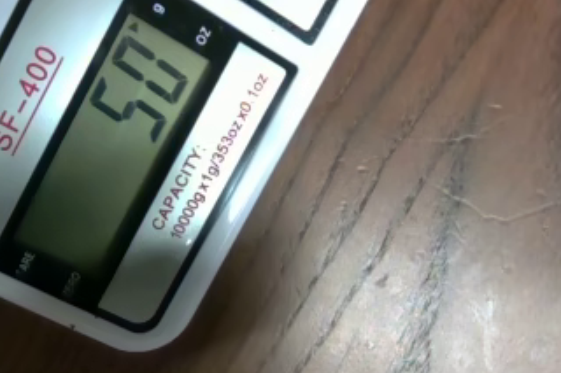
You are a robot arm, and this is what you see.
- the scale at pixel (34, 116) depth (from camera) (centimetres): 12
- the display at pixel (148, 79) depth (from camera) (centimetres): 12
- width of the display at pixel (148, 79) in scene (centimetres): 2
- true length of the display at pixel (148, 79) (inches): 2
